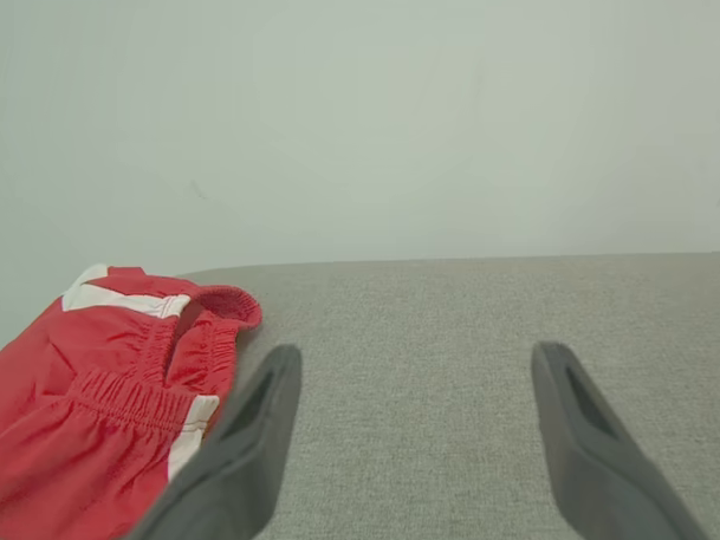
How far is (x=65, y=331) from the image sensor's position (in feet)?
1.212

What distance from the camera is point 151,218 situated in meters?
0.719

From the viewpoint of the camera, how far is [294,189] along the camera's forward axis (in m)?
0.679

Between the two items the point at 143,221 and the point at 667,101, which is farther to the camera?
the point at 143,221

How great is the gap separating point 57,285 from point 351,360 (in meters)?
0.566

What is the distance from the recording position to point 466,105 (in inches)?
24.38

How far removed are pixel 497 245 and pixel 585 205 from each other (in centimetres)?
10.7

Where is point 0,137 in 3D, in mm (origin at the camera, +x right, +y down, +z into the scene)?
(-412, -150, 708)

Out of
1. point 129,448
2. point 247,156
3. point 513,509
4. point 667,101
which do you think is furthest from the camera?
point 247,156

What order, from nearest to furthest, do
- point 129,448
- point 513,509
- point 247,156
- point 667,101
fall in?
point 513,509 → point 129,448 → point 667,101 → point 247,156

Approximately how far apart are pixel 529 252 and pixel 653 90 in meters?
0.209

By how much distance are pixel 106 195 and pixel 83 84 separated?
0.400 ft

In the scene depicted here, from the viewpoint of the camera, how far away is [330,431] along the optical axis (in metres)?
0.296

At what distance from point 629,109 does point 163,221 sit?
21.20 inches

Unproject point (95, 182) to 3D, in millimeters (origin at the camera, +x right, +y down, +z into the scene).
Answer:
(-308, -100, 712)

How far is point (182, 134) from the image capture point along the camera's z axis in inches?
26.61

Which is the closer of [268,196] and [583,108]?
[583,108]

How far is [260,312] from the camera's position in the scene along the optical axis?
408mm

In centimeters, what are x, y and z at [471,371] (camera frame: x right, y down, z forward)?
(6.5, 5.9, 32.5)

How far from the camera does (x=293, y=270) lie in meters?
0.530

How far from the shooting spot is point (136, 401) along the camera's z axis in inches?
10.19

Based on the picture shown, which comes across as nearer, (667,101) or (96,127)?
(667,101)

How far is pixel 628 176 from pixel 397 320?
0.375 meters
